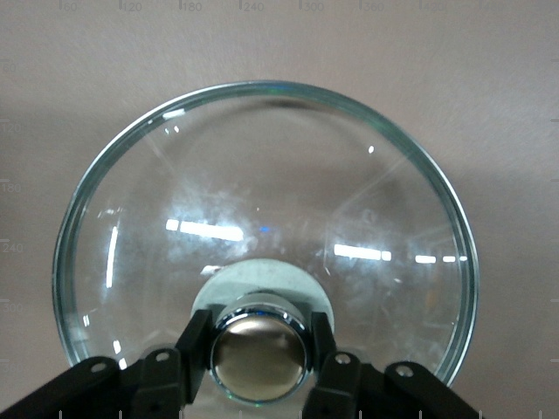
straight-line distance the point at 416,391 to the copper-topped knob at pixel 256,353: 6 cm
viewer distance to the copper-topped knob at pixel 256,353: 13 cm
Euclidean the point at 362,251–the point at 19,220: 24 cm
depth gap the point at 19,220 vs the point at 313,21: 4 cm
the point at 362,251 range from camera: 21 cm
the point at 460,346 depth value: 18 cm
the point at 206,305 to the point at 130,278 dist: 9 cm
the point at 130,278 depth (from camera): 22 cm
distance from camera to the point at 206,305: 15 cm
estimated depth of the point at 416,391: 10 cm
